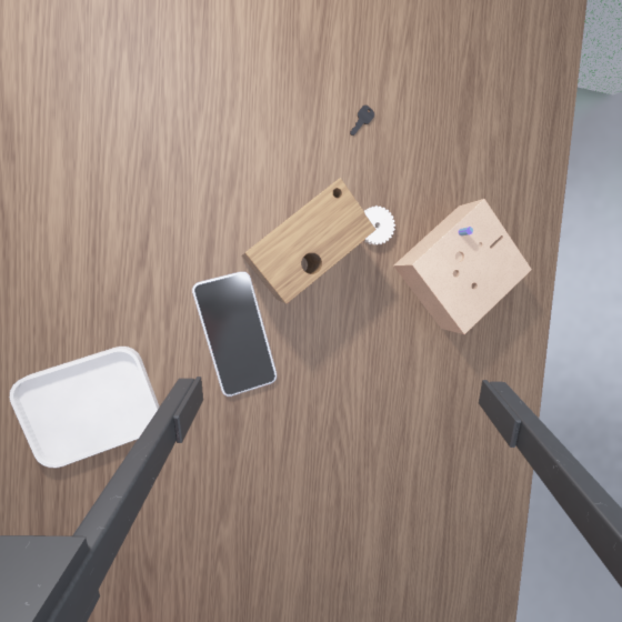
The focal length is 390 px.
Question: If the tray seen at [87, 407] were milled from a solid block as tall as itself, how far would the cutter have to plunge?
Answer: Around 1 cm

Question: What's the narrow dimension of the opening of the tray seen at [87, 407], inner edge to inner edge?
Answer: Around 10 cm

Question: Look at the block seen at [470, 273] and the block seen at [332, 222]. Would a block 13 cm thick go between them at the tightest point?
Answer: No

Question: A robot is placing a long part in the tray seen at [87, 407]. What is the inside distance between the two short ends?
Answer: Around 13 cm

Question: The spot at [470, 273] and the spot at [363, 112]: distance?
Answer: Around 24 cm

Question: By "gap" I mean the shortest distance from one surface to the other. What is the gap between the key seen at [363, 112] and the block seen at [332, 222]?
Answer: Around 8 cm

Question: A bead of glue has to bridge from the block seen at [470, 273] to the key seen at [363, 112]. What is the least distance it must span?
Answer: Around 16 cm

